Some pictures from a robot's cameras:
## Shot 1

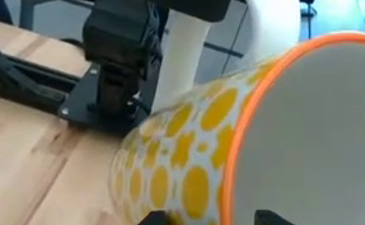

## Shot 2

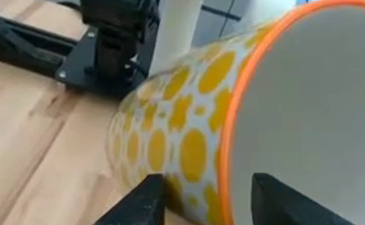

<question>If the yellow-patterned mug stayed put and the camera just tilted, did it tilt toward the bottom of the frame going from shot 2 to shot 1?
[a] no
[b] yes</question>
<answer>a</answer>
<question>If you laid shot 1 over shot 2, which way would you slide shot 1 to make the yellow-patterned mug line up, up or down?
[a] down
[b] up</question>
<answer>b</answer>
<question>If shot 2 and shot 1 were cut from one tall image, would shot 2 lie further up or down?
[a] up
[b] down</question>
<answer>b</answer>
